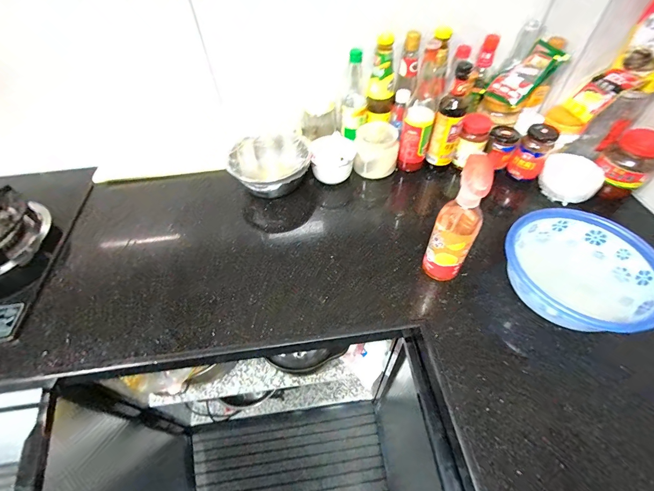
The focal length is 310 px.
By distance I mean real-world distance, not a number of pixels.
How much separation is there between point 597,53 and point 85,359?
113.5cm

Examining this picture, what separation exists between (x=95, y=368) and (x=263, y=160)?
0.521 meters

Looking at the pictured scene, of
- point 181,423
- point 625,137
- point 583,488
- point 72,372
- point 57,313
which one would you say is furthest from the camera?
point 181,423

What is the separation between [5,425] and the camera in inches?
42.53

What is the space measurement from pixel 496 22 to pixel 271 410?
130.5 cm

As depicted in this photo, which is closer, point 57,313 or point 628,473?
point 628,473

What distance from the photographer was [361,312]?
56.5 cm

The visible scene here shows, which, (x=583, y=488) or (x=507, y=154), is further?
(x=507, y=154)

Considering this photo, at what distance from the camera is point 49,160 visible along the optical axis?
121.2 centimetres

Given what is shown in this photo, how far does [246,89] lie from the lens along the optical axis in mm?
910

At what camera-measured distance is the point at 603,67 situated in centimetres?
65.1

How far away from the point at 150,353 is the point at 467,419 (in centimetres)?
52.0

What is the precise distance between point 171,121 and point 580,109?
1280mm

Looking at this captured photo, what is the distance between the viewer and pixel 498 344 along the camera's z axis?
20.92 inches

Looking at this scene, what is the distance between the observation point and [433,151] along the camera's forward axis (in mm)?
744

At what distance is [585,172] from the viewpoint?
0.687 metres

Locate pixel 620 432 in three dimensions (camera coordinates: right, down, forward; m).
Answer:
(0.413, 0.263, 0.440)

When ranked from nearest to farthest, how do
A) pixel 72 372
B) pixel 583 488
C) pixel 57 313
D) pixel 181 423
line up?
pixel 583 488 < pixel 72 372 < pixel 57 313 < pixel 181 423

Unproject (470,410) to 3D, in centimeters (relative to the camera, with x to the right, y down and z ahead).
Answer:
(21.5, 24.8, 46.9)

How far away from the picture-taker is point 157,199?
767 millimetres

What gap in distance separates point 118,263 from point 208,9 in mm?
554

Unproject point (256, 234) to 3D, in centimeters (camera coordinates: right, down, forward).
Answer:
(-15.8, -2.5, 70.4)
